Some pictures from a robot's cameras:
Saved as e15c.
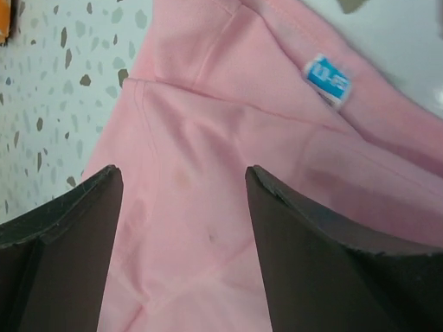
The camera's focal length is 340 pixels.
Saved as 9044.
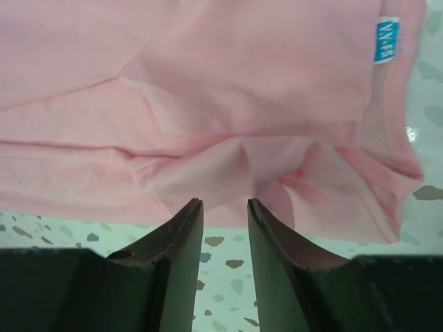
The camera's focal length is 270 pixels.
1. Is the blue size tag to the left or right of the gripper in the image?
right
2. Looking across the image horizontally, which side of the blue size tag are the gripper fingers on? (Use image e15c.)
left
